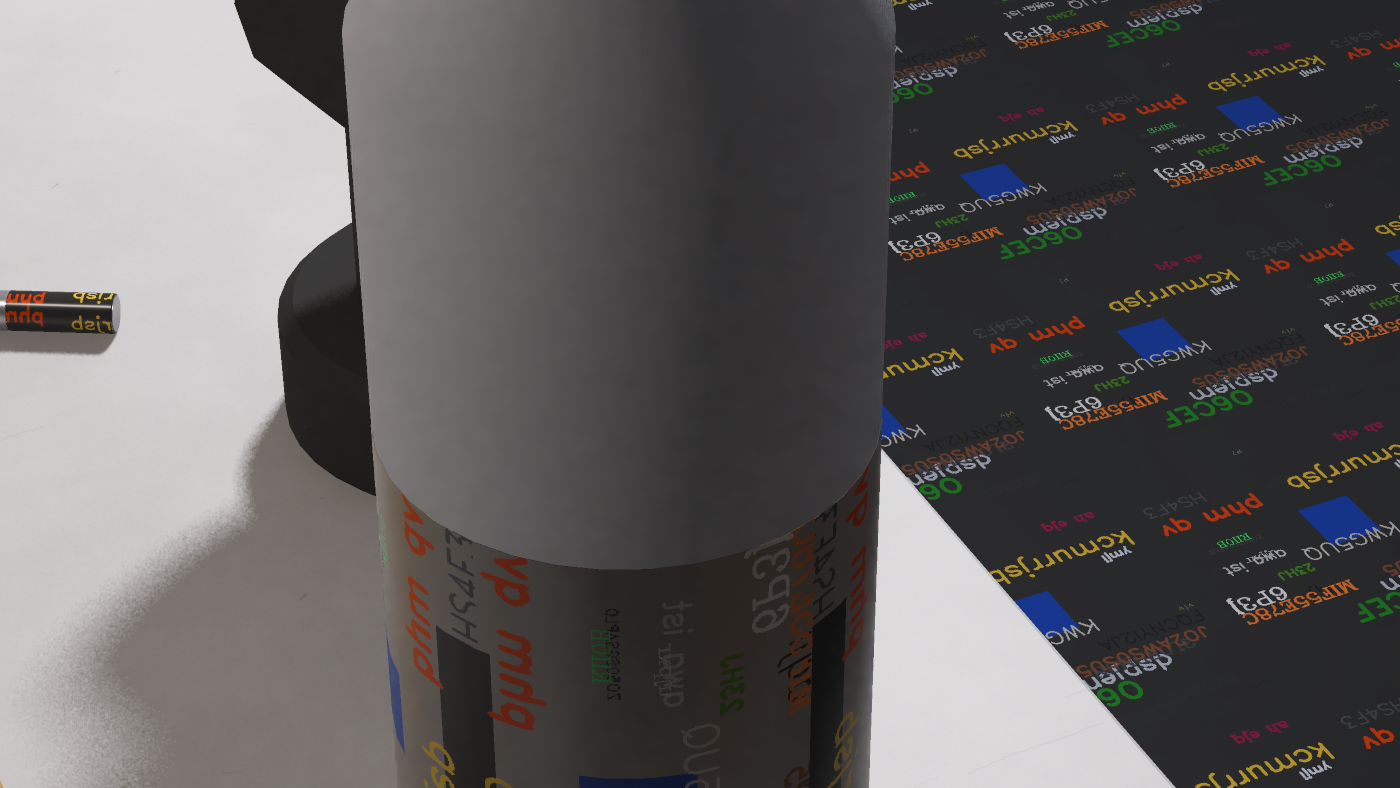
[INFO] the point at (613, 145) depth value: 50 centimetres.
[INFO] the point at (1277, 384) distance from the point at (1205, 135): 33 centimetres.
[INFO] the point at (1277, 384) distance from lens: 236 centimetres.
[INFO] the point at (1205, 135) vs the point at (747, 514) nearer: The point at (747, 514).
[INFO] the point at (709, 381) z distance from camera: 53 centimetres.
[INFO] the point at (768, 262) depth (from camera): 52 centimetres.
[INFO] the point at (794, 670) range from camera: 57 centimetres.
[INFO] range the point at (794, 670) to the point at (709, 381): 7 centimetres.
